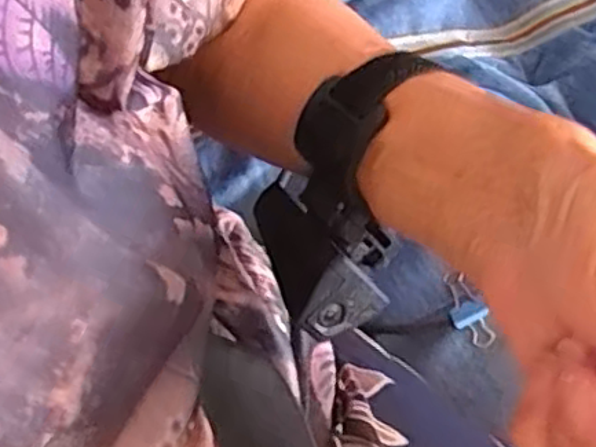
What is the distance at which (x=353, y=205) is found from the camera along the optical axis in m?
0.289

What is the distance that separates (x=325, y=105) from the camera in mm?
284

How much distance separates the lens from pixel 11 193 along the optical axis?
16.7 cm

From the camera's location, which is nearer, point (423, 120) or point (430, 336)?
point (423, 120)

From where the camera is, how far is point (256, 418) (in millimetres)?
275

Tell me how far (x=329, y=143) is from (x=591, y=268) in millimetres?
130

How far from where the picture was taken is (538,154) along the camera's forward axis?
215mm

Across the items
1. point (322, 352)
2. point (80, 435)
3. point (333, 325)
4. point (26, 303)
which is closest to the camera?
point (26, 303)

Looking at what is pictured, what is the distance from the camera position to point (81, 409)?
0.199 meters

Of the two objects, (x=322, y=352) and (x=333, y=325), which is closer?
(x=333, y=325)

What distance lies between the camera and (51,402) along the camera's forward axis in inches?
7.60

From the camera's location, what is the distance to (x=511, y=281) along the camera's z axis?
0.715 ft

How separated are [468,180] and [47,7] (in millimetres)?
128

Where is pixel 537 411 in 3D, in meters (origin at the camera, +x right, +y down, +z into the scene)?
(0.061, 0.048, 0.201)

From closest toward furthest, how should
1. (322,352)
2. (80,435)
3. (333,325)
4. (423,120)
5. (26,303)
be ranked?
(26,303) → (80,435) → (423,120) → (333,325) → (322,352)

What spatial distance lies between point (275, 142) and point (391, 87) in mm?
64

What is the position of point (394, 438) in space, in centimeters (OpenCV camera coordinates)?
(4.1, 8.9, 33.1)

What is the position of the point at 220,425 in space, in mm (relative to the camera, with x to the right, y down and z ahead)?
(-26, 70, 282)

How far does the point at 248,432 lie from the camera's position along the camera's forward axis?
0.280 metres

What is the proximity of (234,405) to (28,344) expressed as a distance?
10.3cm

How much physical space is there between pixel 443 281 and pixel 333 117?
0.573 feet

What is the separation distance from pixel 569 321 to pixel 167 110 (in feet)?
0.473
